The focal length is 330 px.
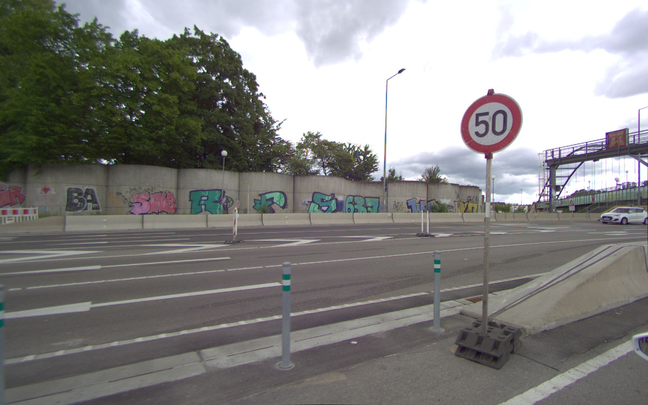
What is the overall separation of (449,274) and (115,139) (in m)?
23.3

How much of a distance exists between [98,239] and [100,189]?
13.6 m

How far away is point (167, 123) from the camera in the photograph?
23133 millimetres

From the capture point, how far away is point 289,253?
991 centimetres

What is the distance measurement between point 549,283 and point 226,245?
30.9 ft

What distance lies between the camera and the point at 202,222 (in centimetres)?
2051

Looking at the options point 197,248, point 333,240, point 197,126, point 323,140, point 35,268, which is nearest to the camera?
point 35,268

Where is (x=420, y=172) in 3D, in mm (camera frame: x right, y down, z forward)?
(10661, -3551, 37575)

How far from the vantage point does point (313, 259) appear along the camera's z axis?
9.06 meters

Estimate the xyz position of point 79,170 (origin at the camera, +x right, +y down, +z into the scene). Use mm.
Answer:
(-17214, -2268, 23147)

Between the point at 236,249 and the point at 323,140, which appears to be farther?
the point at 323,140

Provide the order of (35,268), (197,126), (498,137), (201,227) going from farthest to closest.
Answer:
(197,126) > (201,227) > (35,268) > (498,137)

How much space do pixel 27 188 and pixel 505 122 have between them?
2942 centimetres

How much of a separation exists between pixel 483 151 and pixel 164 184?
26034 millimetres

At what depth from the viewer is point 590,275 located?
17.2ft

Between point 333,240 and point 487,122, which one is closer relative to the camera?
point 487,122

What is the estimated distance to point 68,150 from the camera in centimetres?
2153

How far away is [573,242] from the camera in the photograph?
545 inches

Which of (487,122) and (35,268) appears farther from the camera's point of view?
(35,268)

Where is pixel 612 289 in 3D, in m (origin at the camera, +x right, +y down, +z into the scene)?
(4.67, 1.33, 5.43)

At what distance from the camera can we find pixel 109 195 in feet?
80.0

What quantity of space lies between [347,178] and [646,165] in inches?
2118

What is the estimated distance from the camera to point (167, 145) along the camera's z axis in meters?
23.7
